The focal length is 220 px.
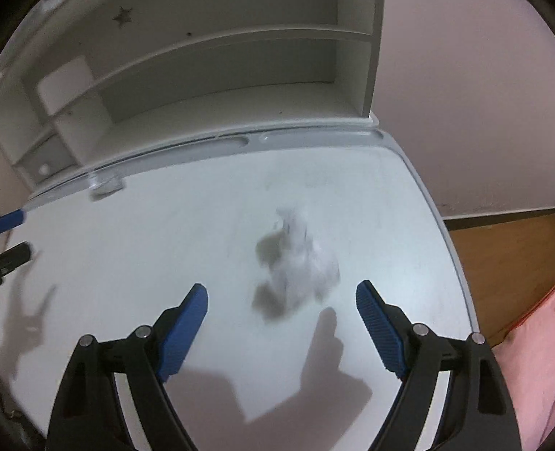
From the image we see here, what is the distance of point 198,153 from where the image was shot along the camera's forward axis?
240mm

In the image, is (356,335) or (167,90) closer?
(356,335)

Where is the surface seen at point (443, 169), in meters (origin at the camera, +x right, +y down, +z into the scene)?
(0.550, -0.191, 0.572)

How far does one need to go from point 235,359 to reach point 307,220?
0.116 m

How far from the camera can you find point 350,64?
256 millimetres

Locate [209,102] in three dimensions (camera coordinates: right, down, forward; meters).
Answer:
(-0.115, -0.208, 0.323)

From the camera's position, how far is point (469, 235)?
837mm

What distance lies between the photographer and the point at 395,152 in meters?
0.221

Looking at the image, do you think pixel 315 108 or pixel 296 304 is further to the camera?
pixel 315 108

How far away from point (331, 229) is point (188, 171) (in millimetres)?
160

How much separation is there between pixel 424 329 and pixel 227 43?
0.285 m

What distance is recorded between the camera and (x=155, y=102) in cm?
34.3

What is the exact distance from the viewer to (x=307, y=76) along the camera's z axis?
335 millimetres

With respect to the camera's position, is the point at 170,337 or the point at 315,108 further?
the point at 315,108

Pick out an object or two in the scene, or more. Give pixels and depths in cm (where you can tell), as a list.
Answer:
- pink wall (481, 82)
- pink bed (542, 371)
- crumpled white tissue (298, 266)
- white desk (137, 266): 16.2 cm

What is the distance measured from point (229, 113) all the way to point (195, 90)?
0.132 m

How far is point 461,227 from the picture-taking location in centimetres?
84.9

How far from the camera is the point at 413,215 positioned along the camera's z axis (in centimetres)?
17.1
